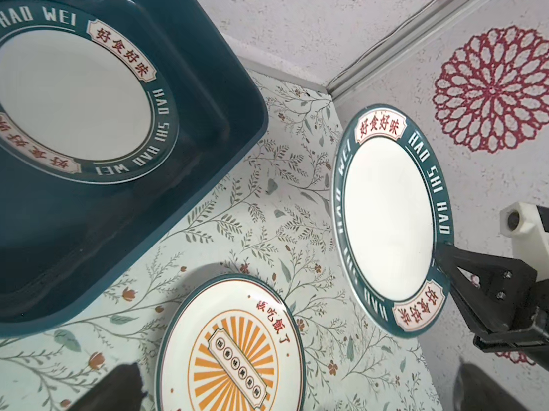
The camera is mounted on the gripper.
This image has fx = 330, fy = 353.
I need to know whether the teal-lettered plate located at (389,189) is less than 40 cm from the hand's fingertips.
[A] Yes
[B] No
[A] Yes

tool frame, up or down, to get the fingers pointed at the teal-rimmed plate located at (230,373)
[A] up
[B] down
[B] down

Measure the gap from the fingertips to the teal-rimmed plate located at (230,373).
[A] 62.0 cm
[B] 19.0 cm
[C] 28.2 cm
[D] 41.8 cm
[C] 28.2 cm

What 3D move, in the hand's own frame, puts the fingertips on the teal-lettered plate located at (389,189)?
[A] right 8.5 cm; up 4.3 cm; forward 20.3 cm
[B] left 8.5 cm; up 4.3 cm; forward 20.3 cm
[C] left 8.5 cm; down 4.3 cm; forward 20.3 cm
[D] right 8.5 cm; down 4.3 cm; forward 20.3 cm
[D] right 8.5 cm; down 4.3 cm; forward 20.3 cm

